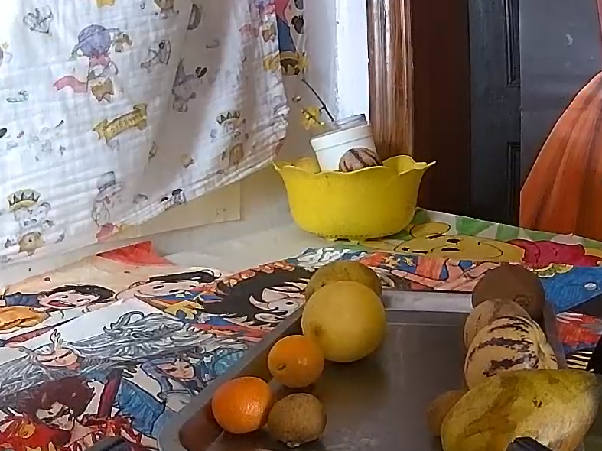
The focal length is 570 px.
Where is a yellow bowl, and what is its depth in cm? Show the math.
Pixel: (369, 203)
Edge pixels: (289, 200), (417, 196)
Span in pixels = sqrt((417 - 289)^2 + (200 - 196)^2) = 128 px
Physical span: about 16.8 cm
Distance from the camera = focal length * physical span / span in pixels = 570 * 16.8 / 128 = 74.8 cm
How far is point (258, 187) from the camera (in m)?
0.810
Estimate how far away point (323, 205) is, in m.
0.719
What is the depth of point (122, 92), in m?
0.562
